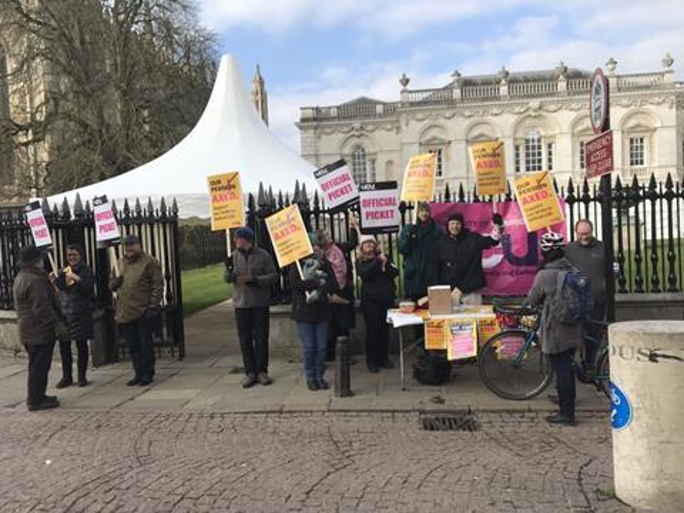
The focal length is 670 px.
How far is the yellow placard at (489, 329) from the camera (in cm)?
711.7
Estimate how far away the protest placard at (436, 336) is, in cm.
714.8
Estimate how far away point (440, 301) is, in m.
7.273
